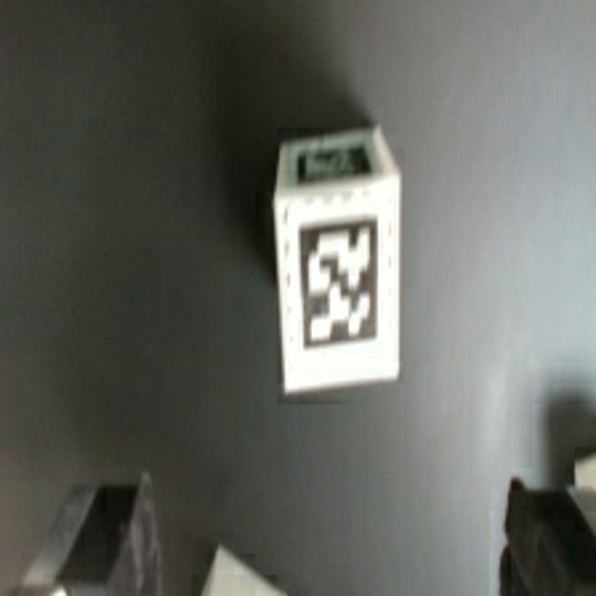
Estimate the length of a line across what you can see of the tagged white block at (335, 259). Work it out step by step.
Real size ≈ 3.0 cm
Edge pixels: (278, 259), (397, 259)
Apparent size = 397 − 278 = 119 px
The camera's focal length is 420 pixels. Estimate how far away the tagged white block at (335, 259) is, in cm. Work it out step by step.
Distance = focal length × real size ÷ apparent size = 420 × 3.0 ÷ 119 = 10.6 cm
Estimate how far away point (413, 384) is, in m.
0.146
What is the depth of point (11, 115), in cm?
12.5
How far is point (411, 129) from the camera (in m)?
0.127
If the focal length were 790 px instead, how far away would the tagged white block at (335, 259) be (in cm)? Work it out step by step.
Distance = focal length × real size ÷ apparent size = 790 × 3.0 ÷ 119 = 19.9 cm
